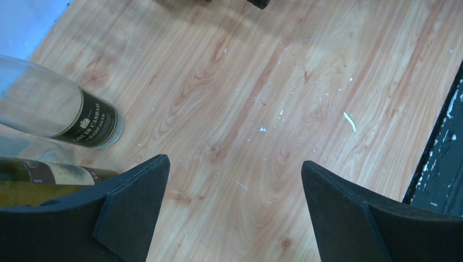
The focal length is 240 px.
Q: Suppose the picture is shown in a mirror. Does the labelled bottle located at <50, 109> then appear on the right?
A: yes
Q: If the centre marker had to be moved to sit on the wine bottle located at <36, 181>, should the marker go left or right?
A: left
